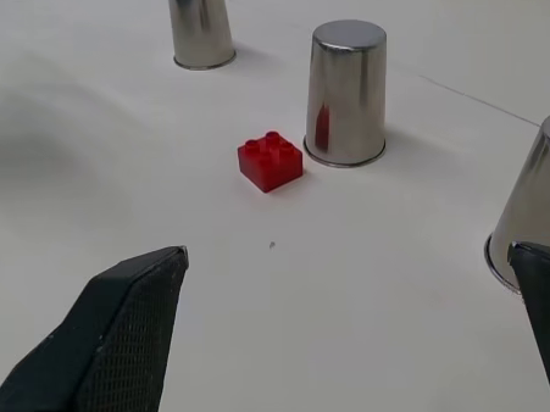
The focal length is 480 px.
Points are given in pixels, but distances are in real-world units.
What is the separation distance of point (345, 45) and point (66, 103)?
0.237 metres

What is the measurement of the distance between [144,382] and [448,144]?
0.965 ft

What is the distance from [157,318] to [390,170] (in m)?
0.246

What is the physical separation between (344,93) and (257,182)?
0.075 metres

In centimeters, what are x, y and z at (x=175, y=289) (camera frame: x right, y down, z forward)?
(-2.0, 1.7, 9.8)

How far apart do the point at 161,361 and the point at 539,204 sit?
185 millimetres

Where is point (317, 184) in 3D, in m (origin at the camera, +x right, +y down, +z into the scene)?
(0.026, -0.014, 0.300)

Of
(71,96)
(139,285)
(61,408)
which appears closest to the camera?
(61,408)

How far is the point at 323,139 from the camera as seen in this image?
1.010 feet

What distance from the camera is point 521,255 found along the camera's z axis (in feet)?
0.320

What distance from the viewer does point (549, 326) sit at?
3.35 inches

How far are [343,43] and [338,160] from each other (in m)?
0.073

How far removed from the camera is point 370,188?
29.5 centimetres

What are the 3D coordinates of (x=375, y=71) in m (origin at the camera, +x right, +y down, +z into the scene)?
(0.059, -0.080, 0.283)

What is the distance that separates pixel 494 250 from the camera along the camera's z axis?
0.785 feet

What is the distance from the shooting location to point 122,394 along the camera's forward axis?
0.226 feet

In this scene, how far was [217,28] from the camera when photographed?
418mm

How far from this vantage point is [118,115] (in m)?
0.373

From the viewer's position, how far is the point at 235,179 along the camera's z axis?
0.308m

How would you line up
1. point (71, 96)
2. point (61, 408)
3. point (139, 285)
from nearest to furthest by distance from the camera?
1. point (61, 408)
2. point (139, 285)
3. point (71, 96)

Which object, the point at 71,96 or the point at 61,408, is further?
the point at 71,96
